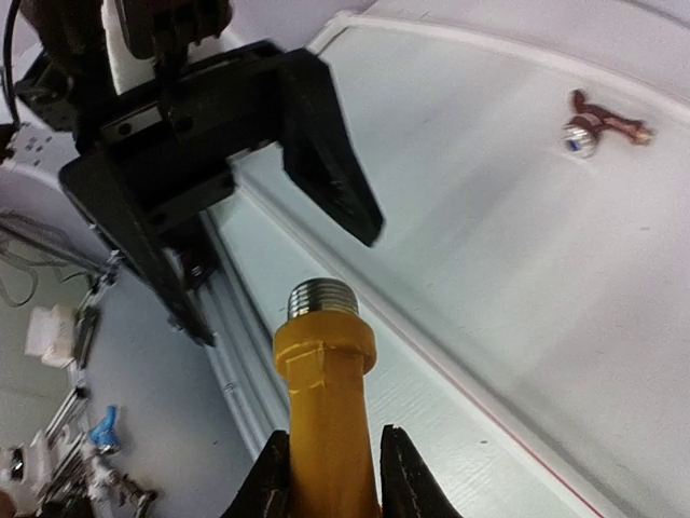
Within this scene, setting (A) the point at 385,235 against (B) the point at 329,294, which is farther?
(A) the point at 385,235

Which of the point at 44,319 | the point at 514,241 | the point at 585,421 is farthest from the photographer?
the point at 44,319

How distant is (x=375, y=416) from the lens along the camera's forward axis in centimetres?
35.3

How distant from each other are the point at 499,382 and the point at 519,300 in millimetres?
78

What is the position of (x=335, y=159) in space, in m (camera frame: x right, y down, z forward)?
(-0.001, -0.039, 0.140)

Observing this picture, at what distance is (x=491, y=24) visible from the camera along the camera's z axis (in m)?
0.458

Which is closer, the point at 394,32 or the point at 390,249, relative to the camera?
the point at 390,249

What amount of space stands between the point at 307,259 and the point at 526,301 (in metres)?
0.271

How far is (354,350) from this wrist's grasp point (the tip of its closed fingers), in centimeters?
2.8

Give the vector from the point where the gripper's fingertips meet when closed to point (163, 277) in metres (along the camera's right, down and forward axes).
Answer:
(-0.063, -0.045, 0.027)

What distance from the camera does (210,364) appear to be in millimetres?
487

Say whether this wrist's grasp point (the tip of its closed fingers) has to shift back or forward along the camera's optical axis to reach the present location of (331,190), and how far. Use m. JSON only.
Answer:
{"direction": "forward", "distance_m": 0.072}

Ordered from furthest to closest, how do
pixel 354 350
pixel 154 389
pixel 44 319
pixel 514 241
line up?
1. pixel 44 319
2. pixel 154 389
3. pixel 514 241
4. pixel 354 350

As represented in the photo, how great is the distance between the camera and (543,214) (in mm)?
333

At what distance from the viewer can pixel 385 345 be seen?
377 mm

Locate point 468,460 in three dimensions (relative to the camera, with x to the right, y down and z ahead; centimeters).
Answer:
(11.8, 18.1, 28.9)

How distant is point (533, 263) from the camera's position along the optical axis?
324 millimetres

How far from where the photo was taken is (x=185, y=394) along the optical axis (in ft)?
1.616

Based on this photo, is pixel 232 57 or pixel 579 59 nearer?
pixel 232 57

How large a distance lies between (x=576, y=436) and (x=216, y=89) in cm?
35.4

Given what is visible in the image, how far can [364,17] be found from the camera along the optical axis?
1.984 ft

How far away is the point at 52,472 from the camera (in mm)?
640

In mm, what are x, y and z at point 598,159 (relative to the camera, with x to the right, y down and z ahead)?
(275, -106, 315)

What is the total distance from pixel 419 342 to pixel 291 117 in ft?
0.886

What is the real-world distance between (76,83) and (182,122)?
4.69 inches

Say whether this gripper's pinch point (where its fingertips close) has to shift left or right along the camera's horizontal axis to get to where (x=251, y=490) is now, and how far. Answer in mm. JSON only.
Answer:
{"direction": "left", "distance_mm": 20}

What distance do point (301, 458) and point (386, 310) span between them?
1.054ft
